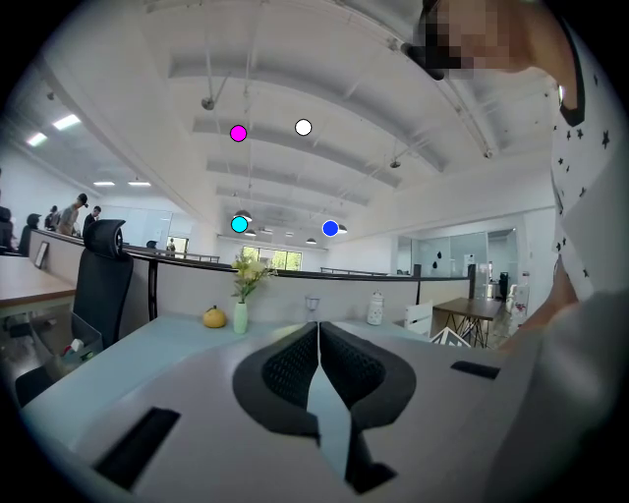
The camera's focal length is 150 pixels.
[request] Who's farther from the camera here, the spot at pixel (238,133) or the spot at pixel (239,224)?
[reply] The spot at pixel (239,224)
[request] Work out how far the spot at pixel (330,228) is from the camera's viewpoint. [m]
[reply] 6.57 m
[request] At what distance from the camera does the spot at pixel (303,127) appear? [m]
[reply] 2.50 m
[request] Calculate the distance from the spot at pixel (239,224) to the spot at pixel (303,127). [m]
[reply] 4.76 m
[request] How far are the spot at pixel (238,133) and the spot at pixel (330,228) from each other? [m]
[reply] 4.94 m
